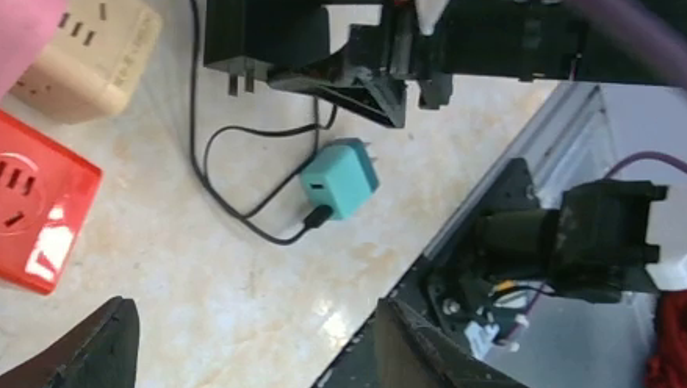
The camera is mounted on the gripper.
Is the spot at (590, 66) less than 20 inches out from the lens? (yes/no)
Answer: yes
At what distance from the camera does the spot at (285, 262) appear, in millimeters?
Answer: It's roughly 443 millimeters from the lens.
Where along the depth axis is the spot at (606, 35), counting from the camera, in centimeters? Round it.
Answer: It's about 28 centimeters away.
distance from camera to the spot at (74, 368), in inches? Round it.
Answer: 4 inches.
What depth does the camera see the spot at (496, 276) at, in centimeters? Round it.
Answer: 60 centimeters or so.
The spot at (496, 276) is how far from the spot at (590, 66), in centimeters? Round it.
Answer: Straight line: 33 centimeters.
